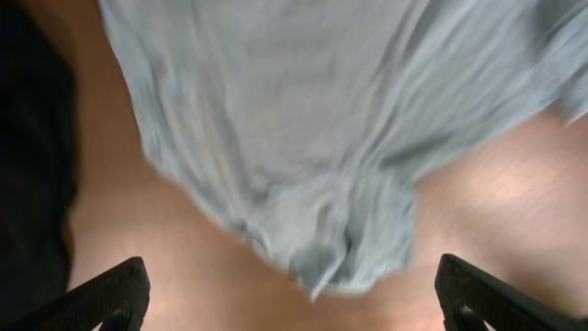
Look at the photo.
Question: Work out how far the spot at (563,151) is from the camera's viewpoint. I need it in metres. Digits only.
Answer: 0.320

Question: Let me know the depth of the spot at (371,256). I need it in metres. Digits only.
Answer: 0.361

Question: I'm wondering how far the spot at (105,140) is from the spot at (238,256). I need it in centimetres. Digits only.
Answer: 19.3

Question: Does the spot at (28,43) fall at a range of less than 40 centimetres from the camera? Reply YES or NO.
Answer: YES

